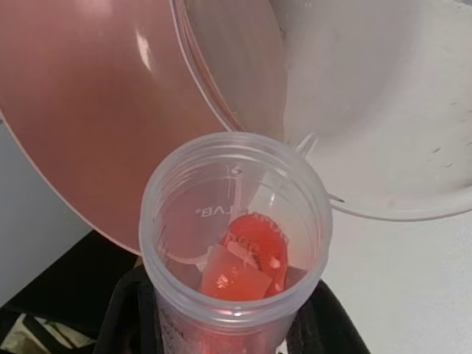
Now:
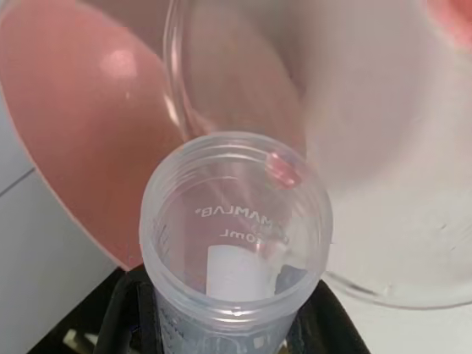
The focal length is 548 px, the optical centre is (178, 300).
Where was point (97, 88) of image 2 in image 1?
[69, 31]
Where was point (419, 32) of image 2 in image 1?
out of view
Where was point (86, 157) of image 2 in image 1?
[53, 105]
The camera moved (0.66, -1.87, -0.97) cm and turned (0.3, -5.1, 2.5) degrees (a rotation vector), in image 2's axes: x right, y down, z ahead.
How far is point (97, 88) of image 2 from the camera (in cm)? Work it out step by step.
In image 1: (69, 31)
Lens distortion: small
With the camera's turn undone = (69, 31) rotated by (-0.3, 5.1, -2.5) degrees = (108, 42)
Parallax in y = 42 − 88 = -46 px
Pixels from centre = 42 − 300 = -258 px
Depth = (focal length × move down − pixels from centre × move ahead) ÷ parallax = (548 × (-1.87) − (-258) × (-0.97)) ÷ (-46) = (-1024.76 − 250.26) ÷ (-46) = -1275.02 ÷ (-46) = 27.7 cm
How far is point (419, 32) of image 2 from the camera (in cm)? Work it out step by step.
In image 1: out of view, so can't triangulate
Estimated depth ≈ 18.1 cm
